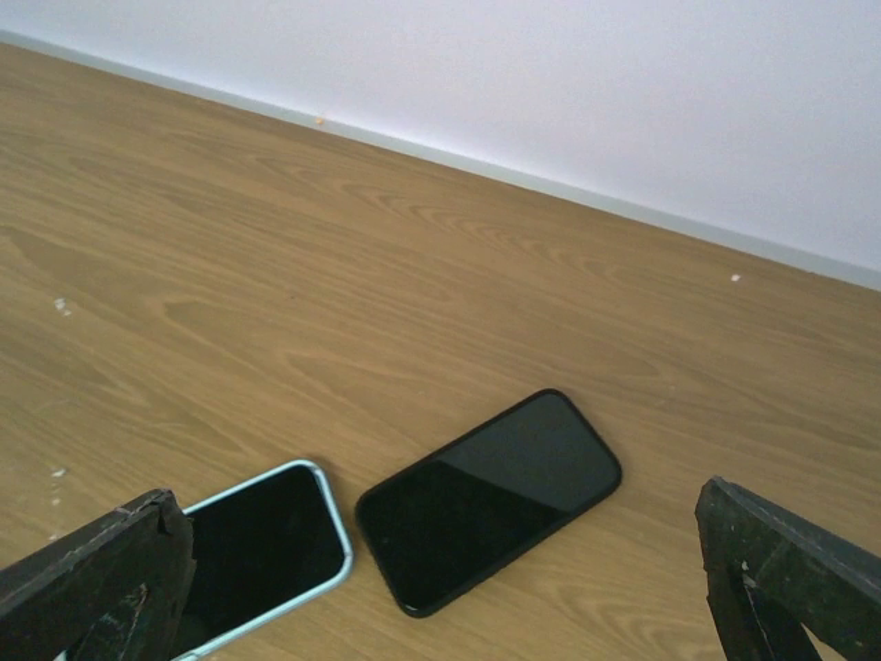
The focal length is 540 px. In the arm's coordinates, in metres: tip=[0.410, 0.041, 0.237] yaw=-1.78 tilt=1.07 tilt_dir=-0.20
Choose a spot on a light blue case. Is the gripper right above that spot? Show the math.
Light blue case: at (347, 544)
Spot straight below the gripper: (450, 641)
Gap right in the picture: about -0.056 m
Gap up in the picture: about 0.046 m
Picture right, in the arm's axes = (cos(yaw), sin(yaw)) = (cos(-1.78), sin(-1.78)) = (-0.208, -0.978)
Picture up, in the arm's axes = (-sin(yaw), cos(yaw)) = (0.978, -0.208)
Move = gap right * picture right + gap up * picture up = -0.056 * (-0.208, -0.978) + 0.046 * (0.978, -0.208) = (0.057, 0.045) m
Goal = tip + move = (0.410, 0.041) + (0.057, 0.045) = (0.467, 0.086) m
Distance to move = sqrt(0.057^2 + 0.045^2) = 0.073 m
Lined up (within 0.02 m)? 0.073 >= 0.02, so no
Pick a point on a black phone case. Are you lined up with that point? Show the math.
Black phone case: at (603, 495)
Spot straight below the gripper: (450, 641)
Gap right in the picture: about 0.089 m
Gap up in the picture: about 0.072 m
Picture right, in the arm's axes = (cos(yaw), sin(yaw)) = (cos(-1.78), sin(-1.78)) = (-0.208, -0.978)
Picture up, in the arm's axes = (-sin(yaw), cos(yaw)) = (0.978, -0.208)
Move = gap right * picture right + gap up * picture up = 0.089 * (-0.208, -0.978) + 0.072 * (0.978, -0.208) = (0.052, -0.102) m
Goal = tip + move = (0.410, 0.041) + (0.052, -0.102) = (0.462, -0.061) m
Distance to move = sqrt(0.052^2 + (-0.102)^2) = 0.114 m
Lined up (within 0.02 m)? 0.114 >= 0.02, so no
